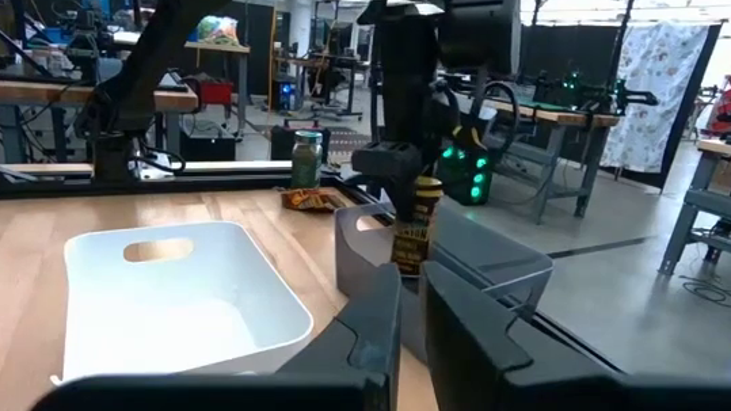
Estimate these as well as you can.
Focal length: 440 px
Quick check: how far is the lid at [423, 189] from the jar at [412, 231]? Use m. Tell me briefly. The Euclidean distance from the lid at [423, 189] to the jar at [412, 231] measures 0.049 m.
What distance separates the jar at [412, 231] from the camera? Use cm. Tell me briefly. From the viewpoint of this photo, the jar at [412, 231] is 49.3 cm away.
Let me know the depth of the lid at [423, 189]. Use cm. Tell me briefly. Seen from the camera, the lid at [423, 189] lies at a depth of 48.2 cm.
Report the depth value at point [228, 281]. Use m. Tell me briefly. The camera sees point [228, 281] at a depth of 0.411 m.
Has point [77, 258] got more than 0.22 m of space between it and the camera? Yep
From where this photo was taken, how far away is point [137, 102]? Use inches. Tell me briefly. The distance between the lens and point [137, 102] is 24.7 in.
